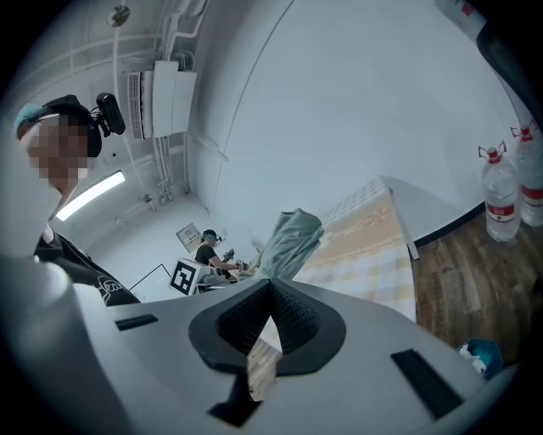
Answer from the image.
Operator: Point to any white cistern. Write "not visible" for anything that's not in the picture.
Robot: not visible
Operator: I need the actual distance from the spot at pixel (173, 251) to the spot at pixel (197, 202), not the on-screen one.
Robot: Estimated: 135 cm.
Operator: Now find how far the spot at pixel (310, 210) is from the spot at pixel (355, 115).
Robot: I'd say 88 cm.
Operator: Give the pixel coordinates of any cloth. Write "not visible" for anything that's not in the picture.
Robot: (366, 247)
